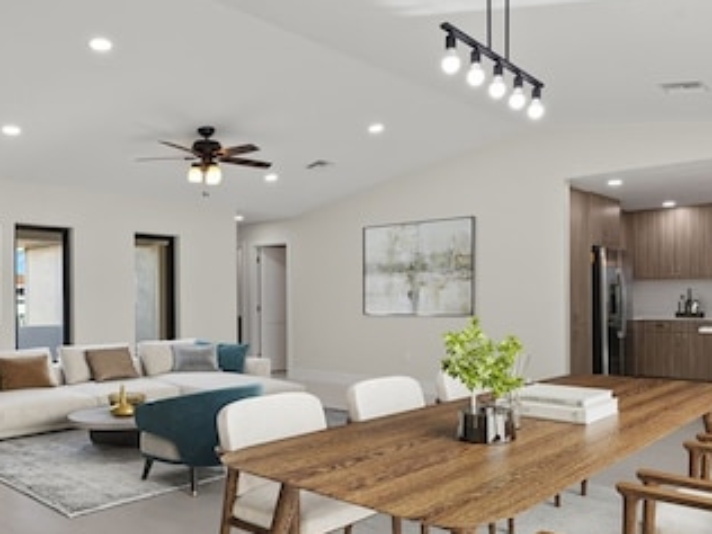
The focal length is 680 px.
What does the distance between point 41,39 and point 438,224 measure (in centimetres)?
498

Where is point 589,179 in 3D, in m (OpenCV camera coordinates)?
(2.40, -0.89, 7.13)

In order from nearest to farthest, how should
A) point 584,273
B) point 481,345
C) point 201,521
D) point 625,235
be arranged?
point 481,345
point 201,521
point 584,273
point 625,235

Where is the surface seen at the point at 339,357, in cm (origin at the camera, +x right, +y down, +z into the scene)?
(-24, 127, 929)

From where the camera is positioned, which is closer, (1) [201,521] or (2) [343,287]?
(1) [201,521]

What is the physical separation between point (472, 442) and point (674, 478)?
0.71 metres

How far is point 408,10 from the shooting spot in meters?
4.05

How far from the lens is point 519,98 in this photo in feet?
10.5

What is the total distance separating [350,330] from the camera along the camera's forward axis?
916 centimetres

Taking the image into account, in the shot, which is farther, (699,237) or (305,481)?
(699,237)

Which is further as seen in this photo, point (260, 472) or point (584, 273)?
point (584, 273)

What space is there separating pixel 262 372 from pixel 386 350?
1931 millimetres

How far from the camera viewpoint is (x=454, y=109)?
6.76 m

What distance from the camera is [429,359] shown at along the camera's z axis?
829 centimetres

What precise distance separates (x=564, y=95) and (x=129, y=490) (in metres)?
4.37

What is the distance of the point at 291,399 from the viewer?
268 cm

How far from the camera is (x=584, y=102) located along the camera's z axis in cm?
571

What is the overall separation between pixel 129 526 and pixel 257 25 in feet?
10.8

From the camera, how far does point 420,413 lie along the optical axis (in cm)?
292

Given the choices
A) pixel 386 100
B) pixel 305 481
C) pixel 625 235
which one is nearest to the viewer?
pixel 305 481

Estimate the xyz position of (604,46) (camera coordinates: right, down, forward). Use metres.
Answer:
(1.53, -1.35, 4.31)

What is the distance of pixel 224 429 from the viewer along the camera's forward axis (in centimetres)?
239

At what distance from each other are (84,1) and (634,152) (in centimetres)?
497
